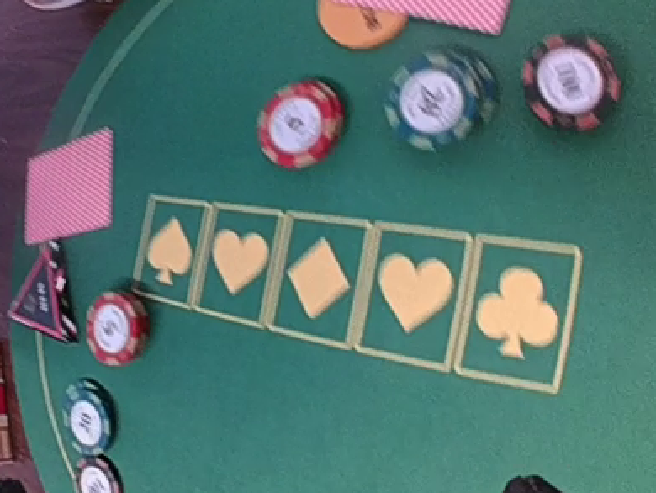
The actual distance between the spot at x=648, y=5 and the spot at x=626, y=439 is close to 176 mm.
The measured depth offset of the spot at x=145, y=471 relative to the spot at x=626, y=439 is 95 mm.
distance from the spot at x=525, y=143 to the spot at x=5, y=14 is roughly 459 mm
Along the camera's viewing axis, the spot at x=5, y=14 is 431 mm out.
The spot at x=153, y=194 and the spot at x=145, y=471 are 156 mm apart.
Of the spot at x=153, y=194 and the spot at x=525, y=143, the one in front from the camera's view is the spot at x=525, y=143.
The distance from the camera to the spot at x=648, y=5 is 205 mm.
